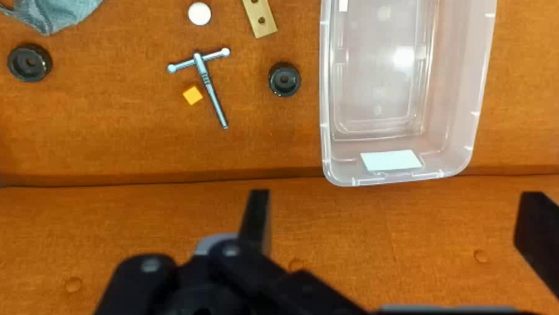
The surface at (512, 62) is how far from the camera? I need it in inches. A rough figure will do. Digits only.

34

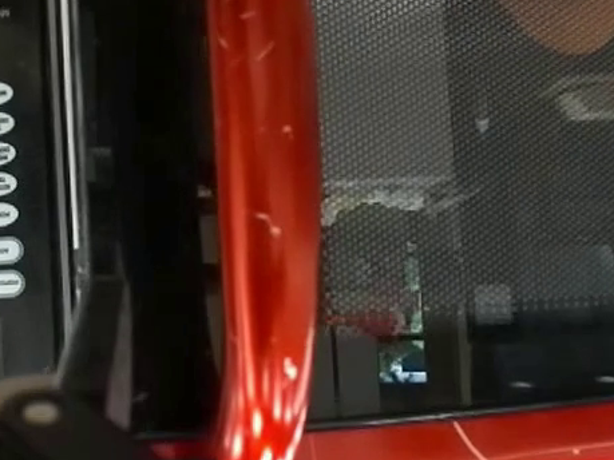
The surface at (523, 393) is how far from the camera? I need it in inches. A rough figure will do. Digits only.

11

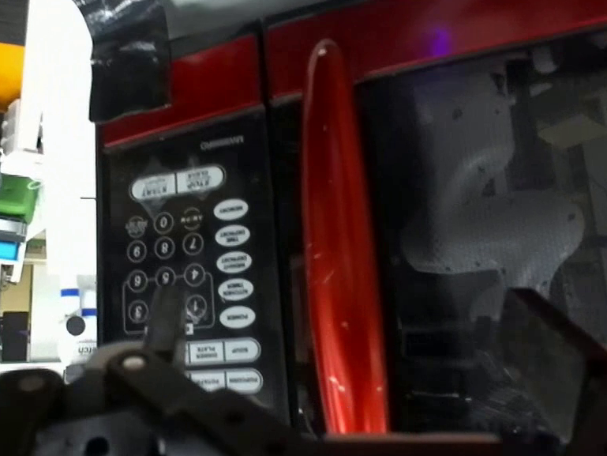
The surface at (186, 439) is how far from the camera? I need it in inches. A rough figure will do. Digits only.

4

